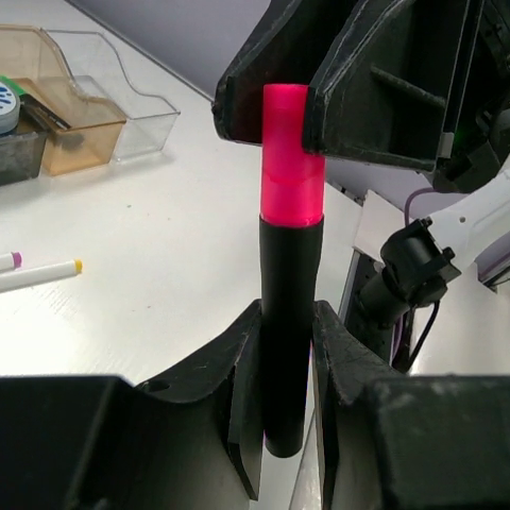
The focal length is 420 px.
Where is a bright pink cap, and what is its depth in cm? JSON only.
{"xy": [293, 174], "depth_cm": 9.9}
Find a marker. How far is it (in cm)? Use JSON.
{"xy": [4, 282], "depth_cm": 34.0}
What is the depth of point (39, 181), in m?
0.42
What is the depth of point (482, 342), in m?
0.69
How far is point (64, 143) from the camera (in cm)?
41.1
